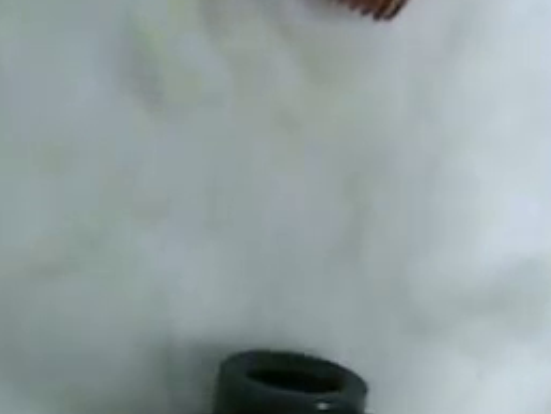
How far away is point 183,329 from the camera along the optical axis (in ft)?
0.412

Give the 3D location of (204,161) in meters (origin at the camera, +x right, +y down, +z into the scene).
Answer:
(-0.009, -0.006, 0.122)

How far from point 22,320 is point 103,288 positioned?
0.037 ft

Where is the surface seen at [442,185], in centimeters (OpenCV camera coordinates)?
(2.1, -0.3, 12.4)

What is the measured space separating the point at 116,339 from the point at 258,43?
0.041m

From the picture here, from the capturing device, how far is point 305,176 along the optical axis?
12.3cm

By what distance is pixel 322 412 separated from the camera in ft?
0.368

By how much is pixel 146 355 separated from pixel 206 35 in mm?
41

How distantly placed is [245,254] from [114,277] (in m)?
0.017

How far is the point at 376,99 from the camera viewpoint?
0.122 meters

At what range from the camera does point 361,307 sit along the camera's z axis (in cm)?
12.6

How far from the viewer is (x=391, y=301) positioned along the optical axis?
4.97 inches

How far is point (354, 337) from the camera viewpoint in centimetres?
12.7

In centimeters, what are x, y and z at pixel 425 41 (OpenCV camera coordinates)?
(1.8, -2.0, 12.1)

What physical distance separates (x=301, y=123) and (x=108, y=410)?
4.5 cm

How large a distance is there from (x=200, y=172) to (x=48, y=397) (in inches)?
1.41

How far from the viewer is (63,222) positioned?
0.122 metres

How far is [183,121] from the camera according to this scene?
0.121 metres
